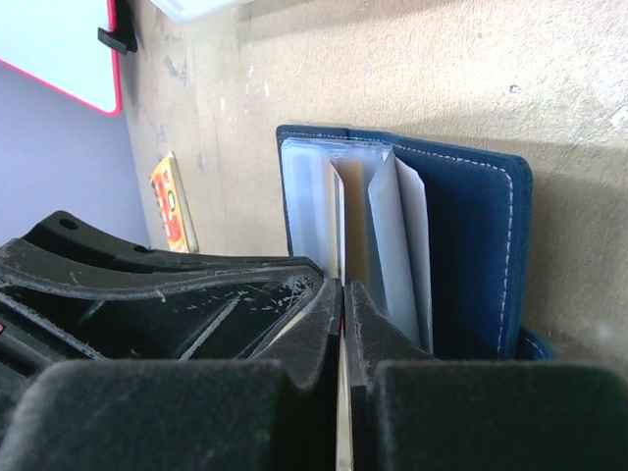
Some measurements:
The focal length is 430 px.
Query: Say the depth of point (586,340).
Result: 10.6 cm
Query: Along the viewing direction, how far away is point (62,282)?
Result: 16.2 cm
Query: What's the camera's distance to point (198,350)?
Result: 18.3 cm
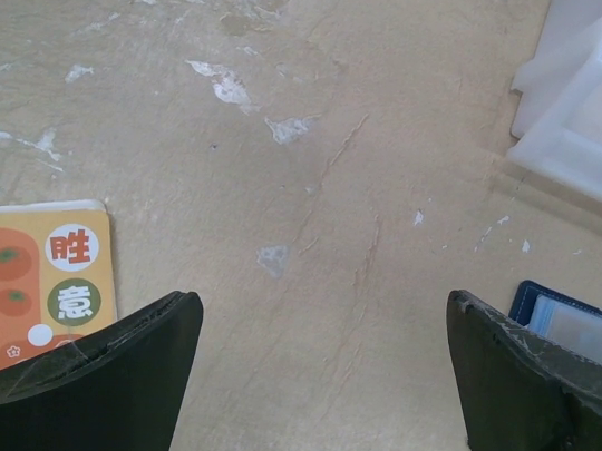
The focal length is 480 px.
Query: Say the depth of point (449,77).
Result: 27.4 cm
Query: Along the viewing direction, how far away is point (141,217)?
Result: 24.6 cm
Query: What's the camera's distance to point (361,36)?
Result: 26.7 cm
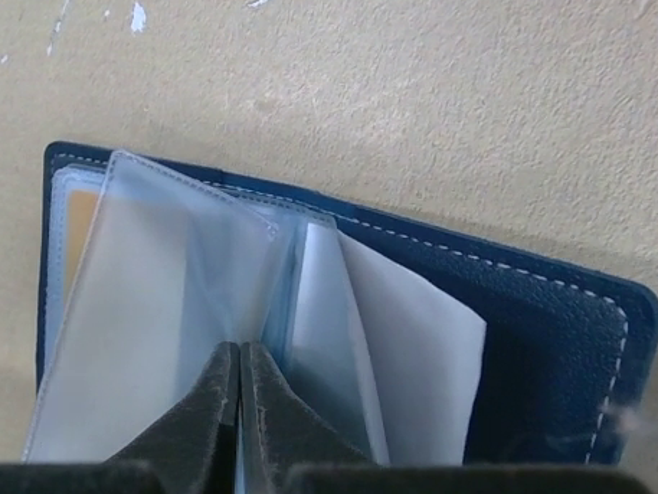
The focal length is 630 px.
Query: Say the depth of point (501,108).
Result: 12.7 cm
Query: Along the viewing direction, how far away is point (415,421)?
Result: 13.0 cm
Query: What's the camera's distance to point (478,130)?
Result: 12.9 cm
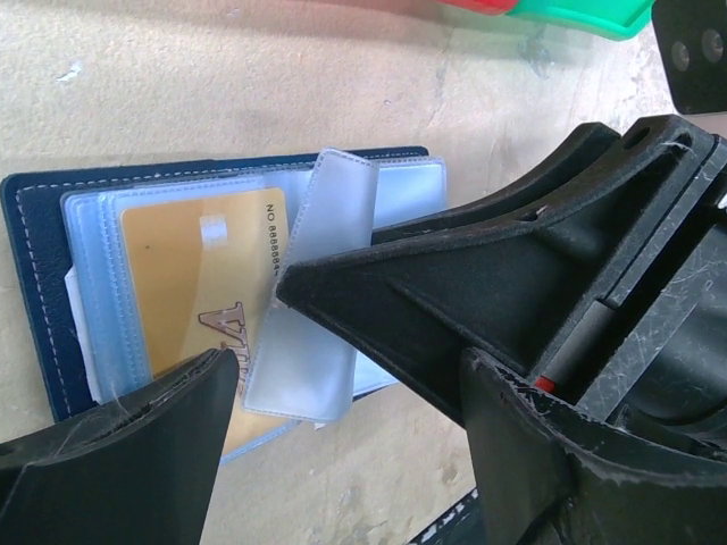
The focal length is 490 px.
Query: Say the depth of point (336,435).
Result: 21.6 cm
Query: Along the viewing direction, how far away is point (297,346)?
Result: 17.1 cm
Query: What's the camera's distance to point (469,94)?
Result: 24.0 cm
